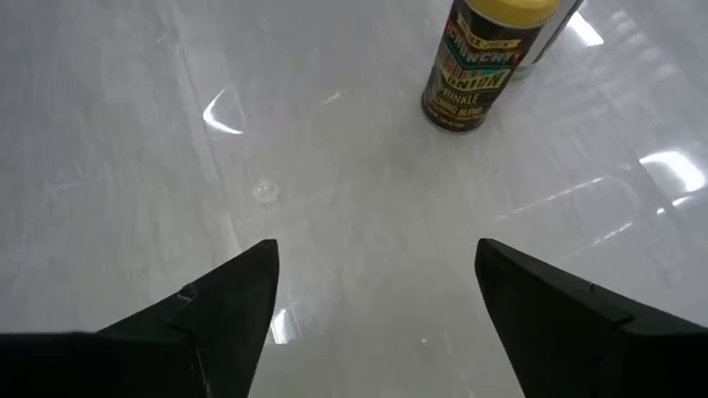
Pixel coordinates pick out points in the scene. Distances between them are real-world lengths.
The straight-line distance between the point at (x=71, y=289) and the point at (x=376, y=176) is 8.0 in.
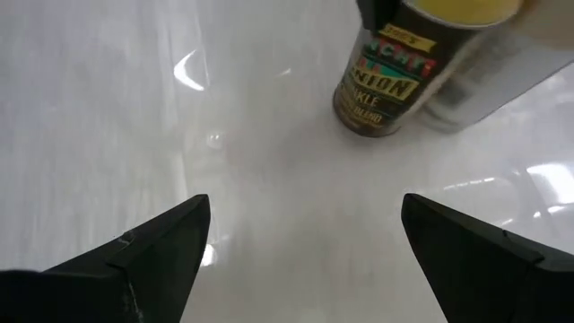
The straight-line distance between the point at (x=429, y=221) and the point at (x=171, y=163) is 6.1 in.
